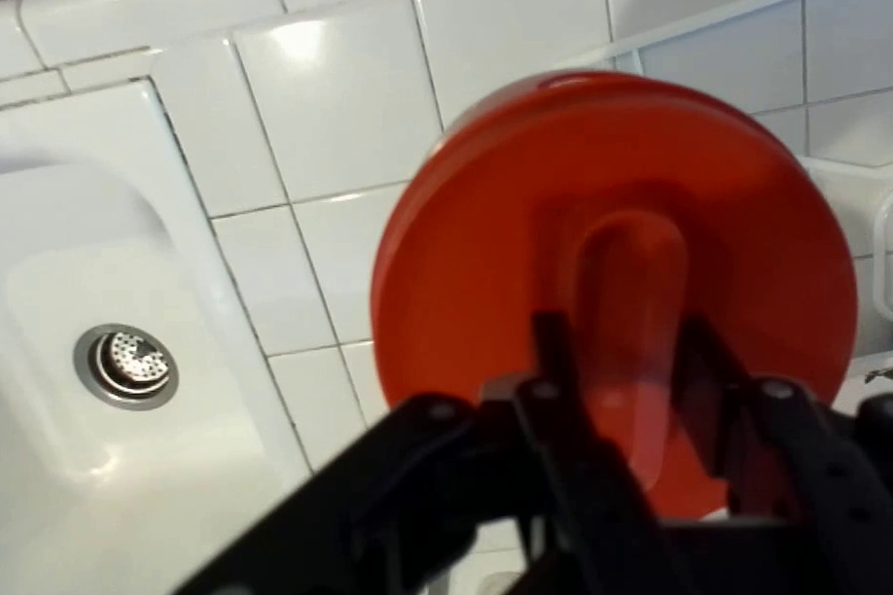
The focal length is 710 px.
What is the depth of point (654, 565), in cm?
7.8
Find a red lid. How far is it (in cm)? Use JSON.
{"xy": [610, 205], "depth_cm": 15.0}
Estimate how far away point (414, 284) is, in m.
0.15
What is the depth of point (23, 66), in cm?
43.7
